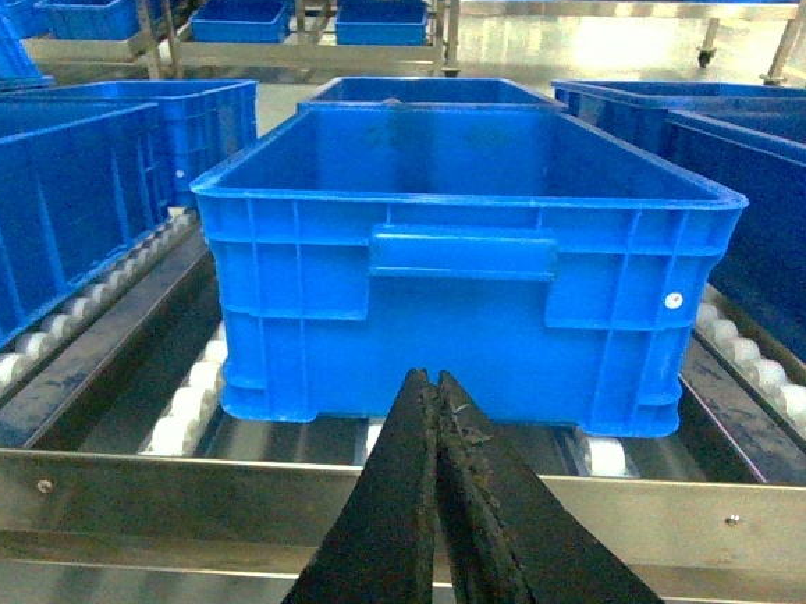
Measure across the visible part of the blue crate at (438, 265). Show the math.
True size ≈ 28.8 cm
Opposite edges: (214, 255), (707, 277)
Apparent size = √((707 − 214)² + (277 − 255)²) = 493 px
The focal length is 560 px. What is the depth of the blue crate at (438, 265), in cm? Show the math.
Depth = focal length × true size / apparent size = 560 × 28.8 / 493 = 32.7 cm
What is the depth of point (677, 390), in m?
0.358
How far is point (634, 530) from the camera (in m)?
0.323
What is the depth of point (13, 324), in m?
0.471
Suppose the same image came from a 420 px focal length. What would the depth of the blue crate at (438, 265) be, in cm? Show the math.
Depth = focal length × true size / apparent size = 420 × 28.8 / 493 = 24.5 cm
